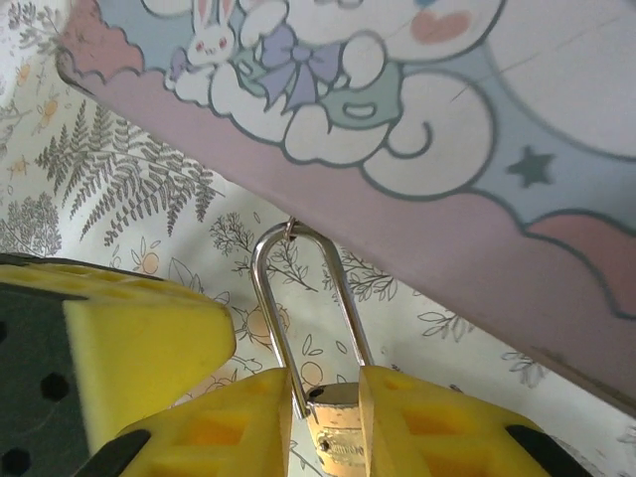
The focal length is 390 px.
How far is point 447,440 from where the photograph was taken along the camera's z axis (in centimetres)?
6.1

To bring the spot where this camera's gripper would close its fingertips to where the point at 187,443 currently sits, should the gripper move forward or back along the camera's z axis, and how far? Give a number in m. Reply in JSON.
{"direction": "back", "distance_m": 0.028}

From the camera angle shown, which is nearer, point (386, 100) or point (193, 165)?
point (386, 100)

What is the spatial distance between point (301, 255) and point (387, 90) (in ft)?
0.306

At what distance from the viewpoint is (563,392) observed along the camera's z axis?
4.16 inches

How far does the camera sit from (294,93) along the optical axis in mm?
71

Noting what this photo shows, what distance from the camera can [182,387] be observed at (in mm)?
93

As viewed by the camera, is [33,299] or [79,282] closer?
[33,299]

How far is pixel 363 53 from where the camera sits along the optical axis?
67 mm

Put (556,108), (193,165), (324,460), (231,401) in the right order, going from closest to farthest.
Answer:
(556,108) < (231,401) < (324,460) < (193,165)

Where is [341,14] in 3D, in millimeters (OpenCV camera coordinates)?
(4, -41, 71)

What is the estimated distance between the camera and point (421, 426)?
0.240 ft

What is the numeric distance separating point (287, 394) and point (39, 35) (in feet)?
1.103

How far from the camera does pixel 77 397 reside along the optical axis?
0.080m

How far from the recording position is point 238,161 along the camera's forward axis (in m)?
0.076

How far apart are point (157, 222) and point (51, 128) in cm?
13.0

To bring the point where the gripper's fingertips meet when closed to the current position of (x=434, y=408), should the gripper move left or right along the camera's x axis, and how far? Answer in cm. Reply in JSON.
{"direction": "right", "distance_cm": 2.0}

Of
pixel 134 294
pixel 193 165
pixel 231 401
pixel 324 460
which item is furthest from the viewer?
pixel 193 165

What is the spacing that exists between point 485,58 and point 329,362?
0.354 feet

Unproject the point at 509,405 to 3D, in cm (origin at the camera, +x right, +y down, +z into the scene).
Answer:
(5.4, 4.8, 11.0)

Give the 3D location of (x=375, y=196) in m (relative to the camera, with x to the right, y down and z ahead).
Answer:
(0.009, -0.007, 0.062)

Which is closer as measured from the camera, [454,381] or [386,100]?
[386,100]

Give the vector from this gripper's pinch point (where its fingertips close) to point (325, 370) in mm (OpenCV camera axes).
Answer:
(0, 11, 43)

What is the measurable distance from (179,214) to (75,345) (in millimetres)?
109

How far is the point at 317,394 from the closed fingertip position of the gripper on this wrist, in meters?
0.034

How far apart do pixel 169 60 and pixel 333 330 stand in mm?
97

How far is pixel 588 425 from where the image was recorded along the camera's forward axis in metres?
0.102
